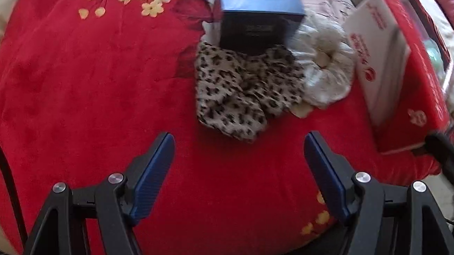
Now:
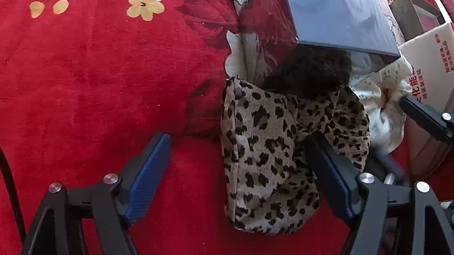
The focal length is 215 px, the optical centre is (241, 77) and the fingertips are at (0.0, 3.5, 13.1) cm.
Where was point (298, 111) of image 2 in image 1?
[245, 62]
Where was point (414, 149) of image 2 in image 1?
[369, 103]
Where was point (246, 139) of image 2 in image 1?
[206, 70]
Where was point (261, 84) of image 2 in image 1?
[220, 45]
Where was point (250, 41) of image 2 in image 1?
[216, 24]
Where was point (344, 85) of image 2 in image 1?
[279, 44]
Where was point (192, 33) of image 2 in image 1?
[180, 22]
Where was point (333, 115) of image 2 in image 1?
[271, 64]
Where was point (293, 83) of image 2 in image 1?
[242, 45]
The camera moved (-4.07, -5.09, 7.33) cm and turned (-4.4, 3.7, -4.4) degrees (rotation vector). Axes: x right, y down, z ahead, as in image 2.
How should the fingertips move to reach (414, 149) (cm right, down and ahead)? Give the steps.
Match in image 1: (369, 103)
Lens distortion: too large to triangulate
Estimated depth: about 15.8 cm
Right of the camera: about 17.9 cm
Down from the camera: about 7.4 cm
Offset = (right, down, depth) - fingertips = (17.9, 7.4, 15.8) - (0.0, 3.5, 13.1) = (17.9, 3.9, 2.7) cm
Between the fingers? no
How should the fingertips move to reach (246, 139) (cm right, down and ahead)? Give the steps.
Match in image 1: (206, 70)
Lens distortion: small
With the camera's turn undone = (206, 70) rotated by (4.4, -3.7, 4.4) degrees = (193, 50)
Parallax in y = 50 - 139 = -89 px
Pixels from centre = 50 - 77 = -27 px
Depth = (focal length * move down - pixels from centre * move ahead) / parallax = (215 * (-5.09) - (-27) * 7.33) / (-89) = (-1094.35 - (-197.91)) / (-89) = -896.44 / (-89) = 10.1 cm
Right of the camera = (x - centre x) * depth / focal length = (246 - 241) * 10.1 / 215 = 0.2 cm
Down from the camera = (y - centre y) * depth / focal length = (139 - 77) * 10.1 / 215 = 2.9 cm
Offset = (right, down, depth) - fingertips = (0.2, 2.9, 10.1) - (0.0, 3.5, 13.1) = (0.2, -0.6, -3.0) cm
Between the fingers? maybe
